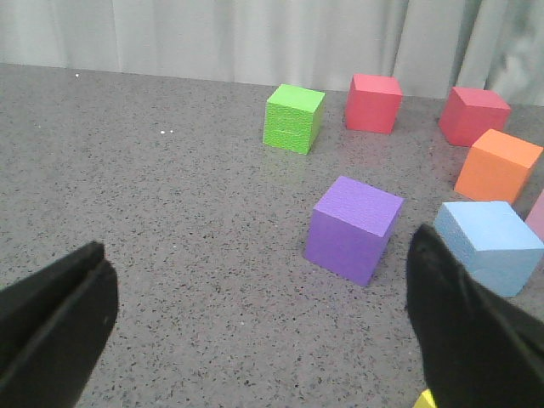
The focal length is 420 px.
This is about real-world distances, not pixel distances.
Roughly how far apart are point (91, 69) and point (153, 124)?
21.7 centimetres

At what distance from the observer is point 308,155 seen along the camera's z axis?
527 mm

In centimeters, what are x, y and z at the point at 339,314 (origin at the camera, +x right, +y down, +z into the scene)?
(5.3, 10.3, 33.4)

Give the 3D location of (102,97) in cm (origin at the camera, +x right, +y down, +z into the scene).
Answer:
(-24.7, -12.7, 60.8)

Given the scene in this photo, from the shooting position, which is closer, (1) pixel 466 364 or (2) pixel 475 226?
(1) pixel 466 364

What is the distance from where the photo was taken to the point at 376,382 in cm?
29.0

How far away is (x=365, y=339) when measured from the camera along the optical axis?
0.317 meters

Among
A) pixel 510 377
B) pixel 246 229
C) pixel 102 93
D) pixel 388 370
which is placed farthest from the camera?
pixel 102 93

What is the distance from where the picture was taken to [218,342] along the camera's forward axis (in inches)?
12.00

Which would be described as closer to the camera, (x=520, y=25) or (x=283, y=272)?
(x=283, y=272)

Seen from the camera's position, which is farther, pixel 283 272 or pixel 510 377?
pixel 283 272

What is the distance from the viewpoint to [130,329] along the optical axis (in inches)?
12.11

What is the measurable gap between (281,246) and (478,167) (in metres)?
0.239

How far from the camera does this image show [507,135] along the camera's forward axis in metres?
0.475

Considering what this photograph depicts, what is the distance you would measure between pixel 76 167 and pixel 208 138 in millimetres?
159

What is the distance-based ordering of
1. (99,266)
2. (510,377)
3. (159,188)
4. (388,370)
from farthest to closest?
1. (159,188)
2. (388,370)
3. (99,266)
4. (510,377)

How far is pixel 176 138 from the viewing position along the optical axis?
1.742 feet

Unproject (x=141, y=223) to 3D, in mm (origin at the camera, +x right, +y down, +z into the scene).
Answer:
(-126, 36, 400)

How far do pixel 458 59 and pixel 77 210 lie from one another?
1.974 feet

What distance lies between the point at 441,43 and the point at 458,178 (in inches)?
11.05

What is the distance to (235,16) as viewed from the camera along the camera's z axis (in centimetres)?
63.9

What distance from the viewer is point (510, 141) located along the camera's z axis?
1.524 feet

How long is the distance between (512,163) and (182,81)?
48.8 centimetres
